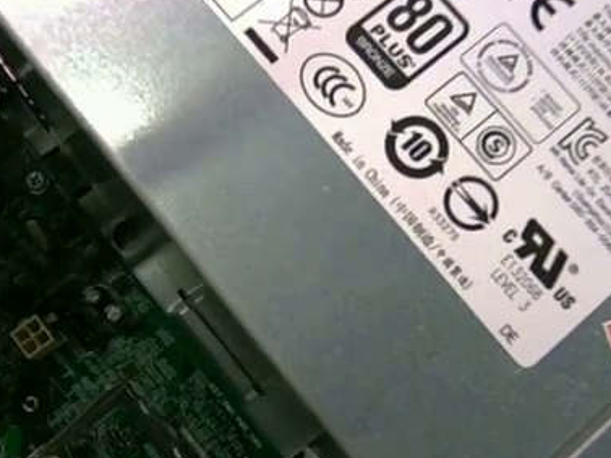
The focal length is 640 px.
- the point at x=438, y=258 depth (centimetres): 6.8
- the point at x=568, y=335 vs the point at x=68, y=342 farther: point at x=68, y=342
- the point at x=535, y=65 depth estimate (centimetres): 7.4
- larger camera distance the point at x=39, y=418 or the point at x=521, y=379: point at x=39, y=418
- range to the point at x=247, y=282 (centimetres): 6.5
